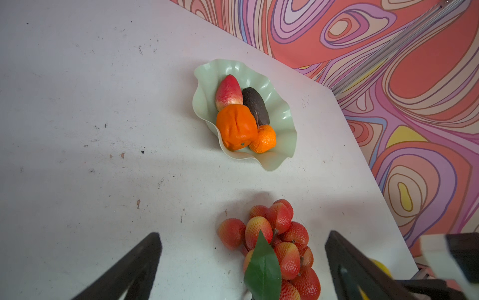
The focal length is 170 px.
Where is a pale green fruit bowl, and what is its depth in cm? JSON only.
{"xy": [210, 73], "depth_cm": 31.3}
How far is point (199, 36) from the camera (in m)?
0.431
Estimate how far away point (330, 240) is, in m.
0.090
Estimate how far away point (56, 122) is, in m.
0.199
